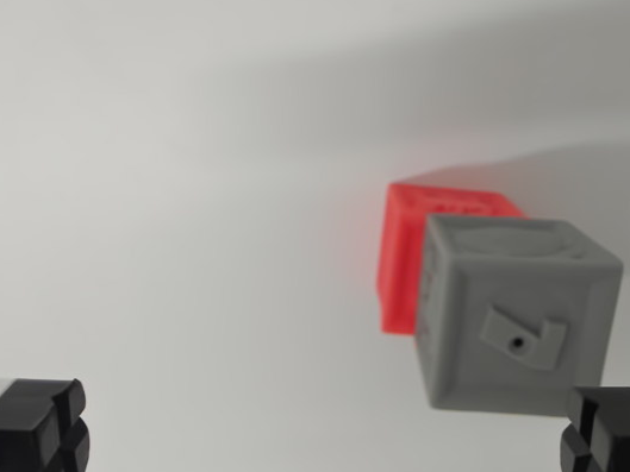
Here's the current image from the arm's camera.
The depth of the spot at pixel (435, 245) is 21.3 centimetres.
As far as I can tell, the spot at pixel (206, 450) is 33.3 centimetres from the camera.
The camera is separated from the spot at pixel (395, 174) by 28.7 centimetres.
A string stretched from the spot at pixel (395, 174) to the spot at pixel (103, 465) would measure 22.7 centimetres.
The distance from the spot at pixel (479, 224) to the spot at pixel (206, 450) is 20.2 centimetres.
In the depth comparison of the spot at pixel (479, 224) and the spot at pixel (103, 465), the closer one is the spot at pixel (479, 224).
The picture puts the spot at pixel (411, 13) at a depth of 26.7 centimetres.
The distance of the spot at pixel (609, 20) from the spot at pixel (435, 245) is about 14.1 centimetres.
